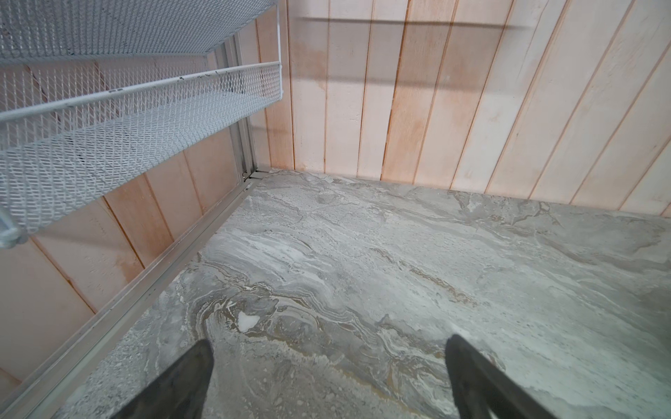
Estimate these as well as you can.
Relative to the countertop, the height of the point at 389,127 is eight centimetres.
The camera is twenty-one centimetres above the countertop.
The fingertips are eleven centimetres off the countertop.
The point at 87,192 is fourteen centimetres above the countertop.
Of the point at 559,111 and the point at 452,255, the point at 559,111 is higher.
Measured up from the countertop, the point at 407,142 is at six centimetres.
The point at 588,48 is twenty centimetres above the countertop.
